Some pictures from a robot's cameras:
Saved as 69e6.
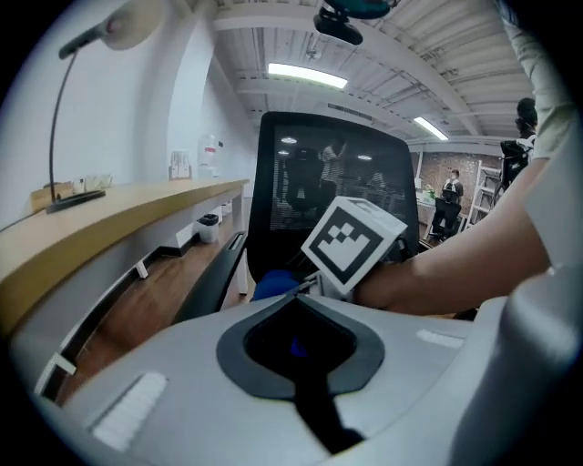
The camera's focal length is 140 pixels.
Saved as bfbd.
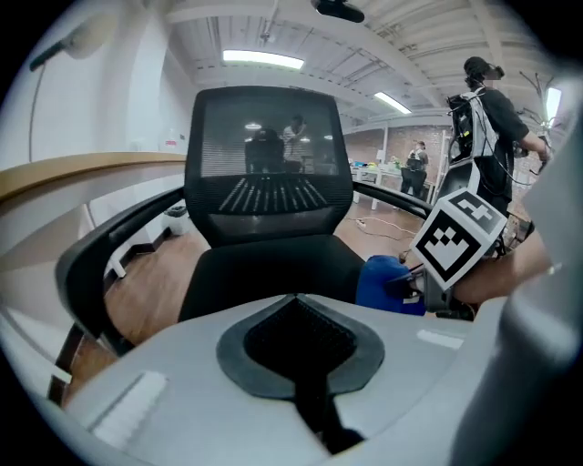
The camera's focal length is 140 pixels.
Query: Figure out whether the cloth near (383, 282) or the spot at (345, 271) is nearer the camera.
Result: The cloth near (383, 282).
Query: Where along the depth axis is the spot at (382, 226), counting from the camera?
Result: 1.742 metres.
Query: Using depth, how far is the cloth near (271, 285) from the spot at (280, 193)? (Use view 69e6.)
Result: 0.193 metres.
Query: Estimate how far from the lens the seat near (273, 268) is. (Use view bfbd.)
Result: 0.353 metres.
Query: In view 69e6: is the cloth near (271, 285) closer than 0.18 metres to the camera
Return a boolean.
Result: False
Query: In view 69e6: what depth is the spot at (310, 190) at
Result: 0.315 metres.
